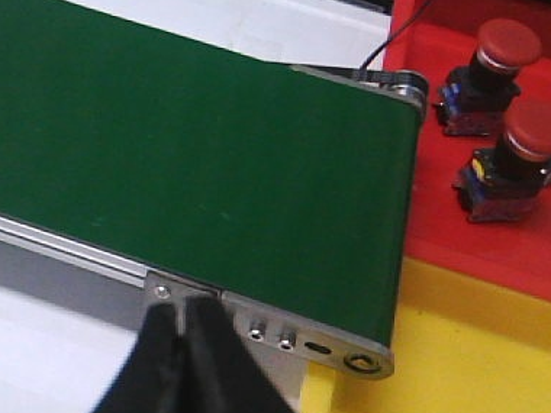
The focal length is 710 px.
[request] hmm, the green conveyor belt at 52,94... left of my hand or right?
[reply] Left.
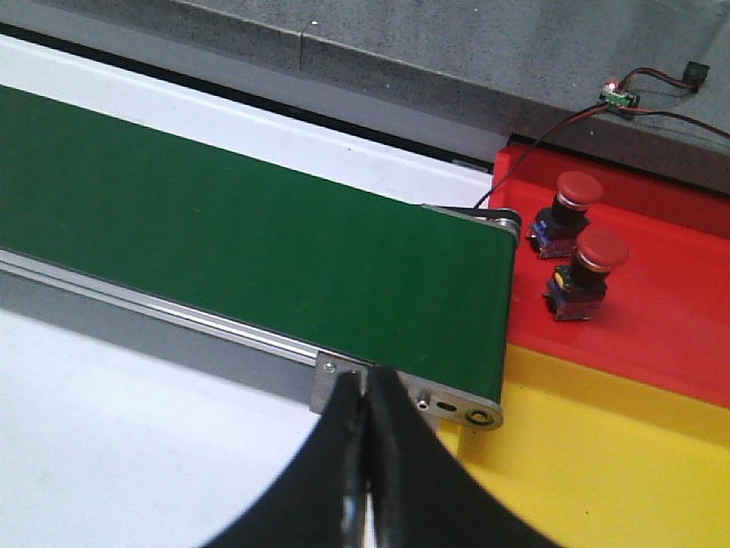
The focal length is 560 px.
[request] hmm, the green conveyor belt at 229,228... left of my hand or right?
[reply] Left.
